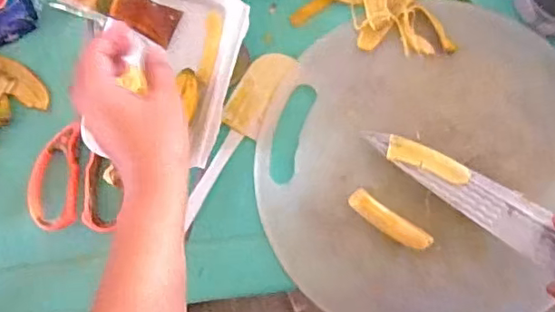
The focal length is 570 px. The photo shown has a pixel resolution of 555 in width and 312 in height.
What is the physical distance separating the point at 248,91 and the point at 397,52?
0.141 meters

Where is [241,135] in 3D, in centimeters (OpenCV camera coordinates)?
(-3.4, -1.9, 53.8)

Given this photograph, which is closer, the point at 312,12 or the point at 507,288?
the point at 507,288

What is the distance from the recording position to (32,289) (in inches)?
21.39

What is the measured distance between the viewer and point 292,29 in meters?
0.543

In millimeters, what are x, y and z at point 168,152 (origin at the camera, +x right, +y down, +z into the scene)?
(-77, -2, 404)

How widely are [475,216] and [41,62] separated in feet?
1.405

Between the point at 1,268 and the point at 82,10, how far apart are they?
25.9 cm

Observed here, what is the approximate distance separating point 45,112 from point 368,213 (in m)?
0.328

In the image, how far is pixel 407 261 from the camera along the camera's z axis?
0.511m

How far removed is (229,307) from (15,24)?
84.4 centimetres

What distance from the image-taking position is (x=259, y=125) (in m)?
0.535

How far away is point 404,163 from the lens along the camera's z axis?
485mm

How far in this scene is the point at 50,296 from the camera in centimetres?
53.8

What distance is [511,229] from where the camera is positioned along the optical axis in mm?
452

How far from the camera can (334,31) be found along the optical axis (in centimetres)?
53.2

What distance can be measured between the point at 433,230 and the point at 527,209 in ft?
0.271

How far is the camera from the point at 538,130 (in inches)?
19.68

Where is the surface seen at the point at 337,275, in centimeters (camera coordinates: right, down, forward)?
(5.5, 10.8, 52.1)
